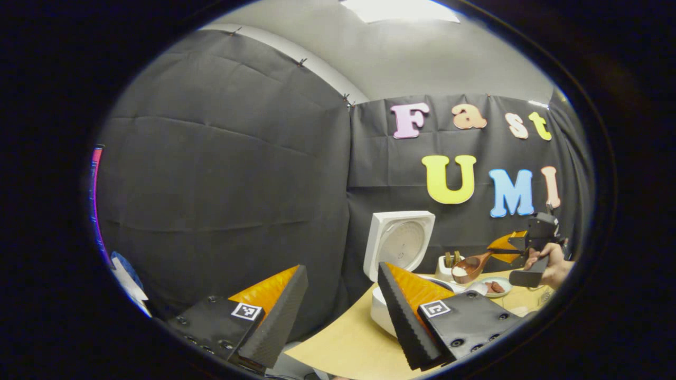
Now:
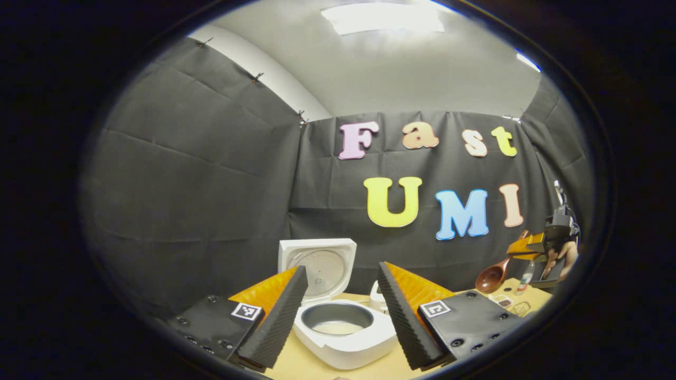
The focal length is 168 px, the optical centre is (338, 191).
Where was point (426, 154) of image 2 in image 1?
[477, 134]
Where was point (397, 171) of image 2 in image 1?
[452, 149]
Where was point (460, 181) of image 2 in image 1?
[508, 161]
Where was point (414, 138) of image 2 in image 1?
[464, 118]
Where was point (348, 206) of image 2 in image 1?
[407, 183]
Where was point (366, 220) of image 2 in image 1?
[426, 197]
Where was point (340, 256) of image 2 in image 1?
[422, 228]
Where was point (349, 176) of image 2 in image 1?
[406, 154]
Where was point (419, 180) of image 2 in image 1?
[473, 158]
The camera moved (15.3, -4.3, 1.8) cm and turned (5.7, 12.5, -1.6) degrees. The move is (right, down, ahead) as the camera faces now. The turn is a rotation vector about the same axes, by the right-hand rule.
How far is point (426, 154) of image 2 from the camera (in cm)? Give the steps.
In image 1: (477, 134)
Lens distortion: too large to triangulate
Depth ≈ 96.7 cm
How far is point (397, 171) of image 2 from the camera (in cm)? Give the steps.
In image 1: (452, 149)
Lens distortion: too large to triangulate
Depth ≈ 100.1 cm
